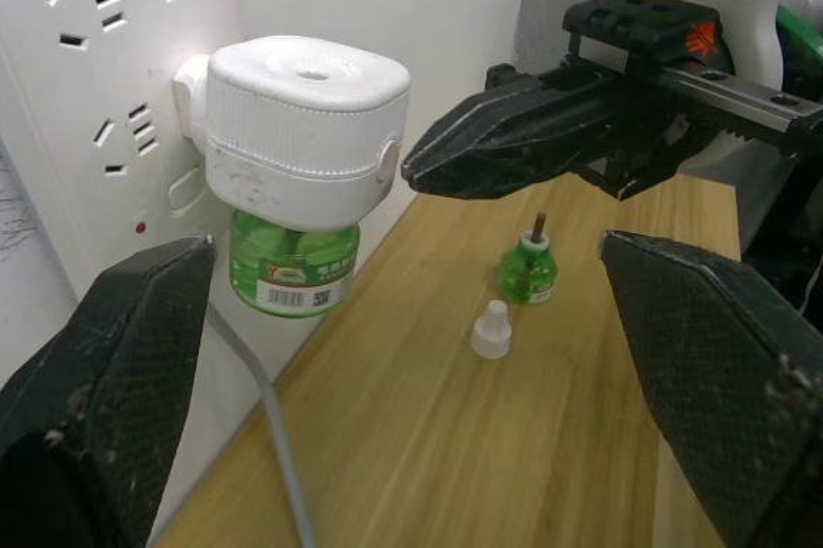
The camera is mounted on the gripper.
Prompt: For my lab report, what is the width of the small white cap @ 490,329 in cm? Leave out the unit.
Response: 2.4

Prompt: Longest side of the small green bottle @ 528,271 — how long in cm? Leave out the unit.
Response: 7.0

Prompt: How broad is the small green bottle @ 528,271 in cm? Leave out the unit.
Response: 3.9

